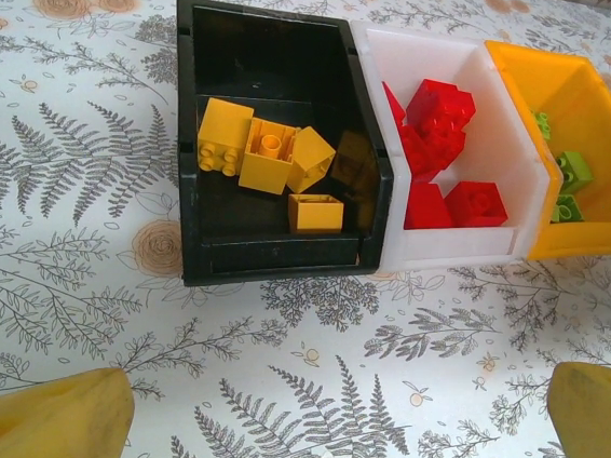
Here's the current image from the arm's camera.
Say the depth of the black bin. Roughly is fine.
roughly 32 cm
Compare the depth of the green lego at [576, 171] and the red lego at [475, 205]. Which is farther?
the green lego
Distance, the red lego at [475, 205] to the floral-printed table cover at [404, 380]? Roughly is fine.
roughly 13 cm
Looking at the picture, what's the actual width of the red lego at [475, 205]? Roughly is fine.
roughly 4 cm
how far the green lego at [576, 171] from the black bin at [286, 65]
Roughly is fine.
roughly 27 cm
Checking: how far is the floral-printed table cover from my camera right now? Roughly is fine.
roughly 27 cm
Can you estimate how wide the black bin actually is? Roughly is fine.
roughly 12 cm
